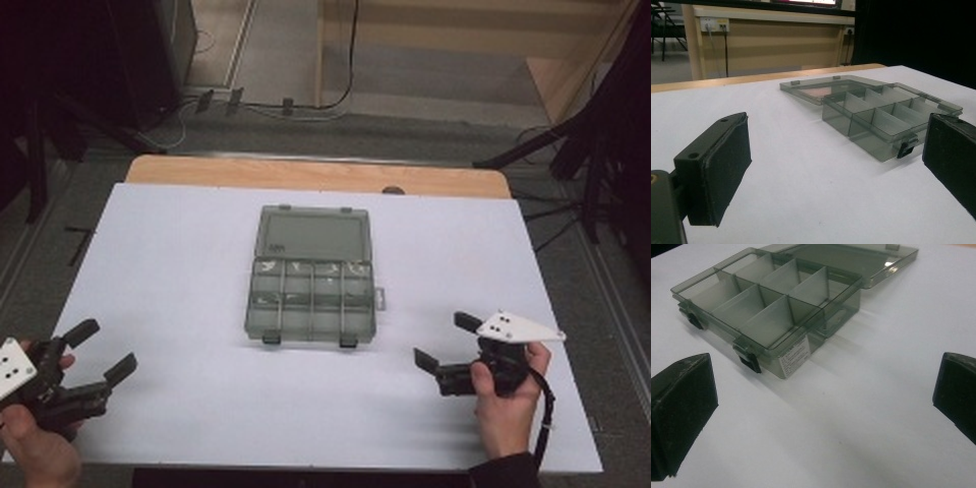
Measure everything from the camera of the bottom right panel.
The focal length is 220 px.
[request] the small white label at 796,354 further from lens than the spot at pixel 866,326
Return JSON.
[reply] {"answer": false}
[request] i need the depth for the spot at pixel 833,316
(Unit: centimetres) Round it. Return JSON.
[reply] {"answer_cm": 21}
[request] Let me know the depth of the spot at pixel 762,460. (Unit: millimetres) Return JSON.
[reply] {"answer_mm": 158}
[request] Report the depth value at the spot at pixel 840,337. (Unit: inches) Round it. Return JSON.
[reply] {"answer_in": 9}
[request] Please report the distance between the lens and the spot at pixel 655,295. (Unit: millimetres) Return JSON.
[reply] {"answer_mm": 360}
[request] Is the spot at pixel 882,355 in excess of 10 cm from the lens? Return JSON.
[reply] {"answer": true}
